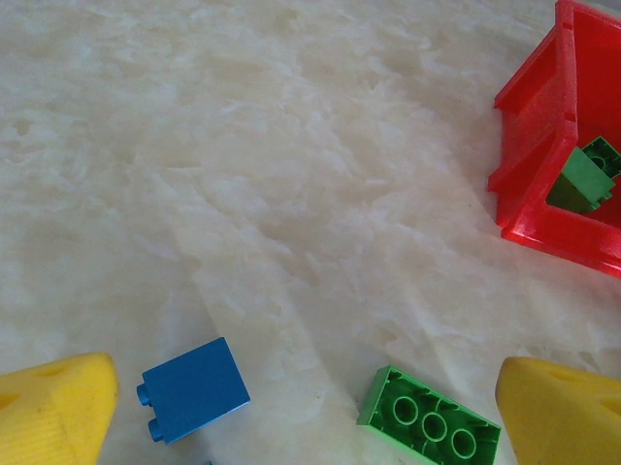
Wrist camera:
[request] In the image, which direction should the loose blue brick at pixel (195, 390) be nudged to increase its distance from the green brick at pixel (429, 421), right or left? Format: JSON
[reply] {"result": "left"}
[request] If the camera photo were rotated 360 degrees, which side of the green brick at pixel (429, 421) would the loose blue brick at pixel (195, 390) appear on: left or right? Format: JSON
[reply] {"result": "left"}
